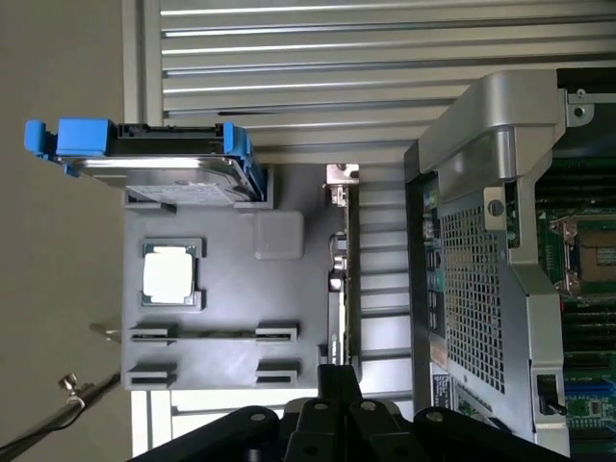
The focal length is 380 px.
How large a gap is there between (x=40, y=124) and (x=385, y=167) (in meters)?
0.272

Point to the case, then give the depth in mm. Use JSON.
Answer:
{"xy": [481, 241], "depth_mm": 239}

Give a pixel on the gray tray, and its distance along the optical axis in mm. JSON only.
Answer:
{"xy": [230, 317], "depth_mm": 347}

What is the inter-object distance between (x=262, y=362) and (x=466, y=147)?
24.5 cm

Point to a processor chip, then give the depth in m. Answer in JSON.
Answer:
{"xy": [170, 273], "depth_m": 0.334}

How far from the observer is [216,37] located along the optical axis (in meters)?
0.371

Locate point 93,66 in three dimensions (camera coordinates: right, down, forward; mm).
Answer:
(-692, -547, 1216)

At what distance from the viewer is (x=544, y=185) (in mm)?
343

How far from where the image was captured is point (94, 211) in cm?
120.9

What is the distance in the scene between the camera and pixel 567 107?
197 millimetres

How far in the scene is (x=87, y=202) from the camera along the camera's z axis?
1.210 metres

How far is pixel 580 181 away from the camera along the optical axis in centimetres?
34.4

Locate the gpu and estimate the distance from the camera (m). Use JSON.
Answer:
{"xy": [340, 280], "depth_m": 0.274}

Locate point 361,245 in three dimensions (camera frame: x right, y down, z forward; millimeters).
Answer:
(51, 10, 360)

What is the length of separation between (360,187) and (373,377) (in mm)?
179

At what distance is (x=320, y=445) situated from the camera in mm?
84

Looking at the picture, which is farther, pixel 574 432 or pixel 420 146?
pixel 574 432

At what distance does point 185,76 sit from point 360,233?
0.230m

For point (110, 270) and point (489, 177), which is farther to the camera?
point (110, 270)

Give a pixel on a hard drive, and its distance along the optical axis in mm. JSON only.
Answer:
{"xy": [144, 159], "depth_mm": 207}

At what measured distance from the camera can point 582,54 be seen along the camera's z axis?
1.239ft

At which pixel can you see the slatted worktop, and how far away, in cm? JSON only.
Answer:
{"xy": [337, 58], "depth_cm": 37.1}
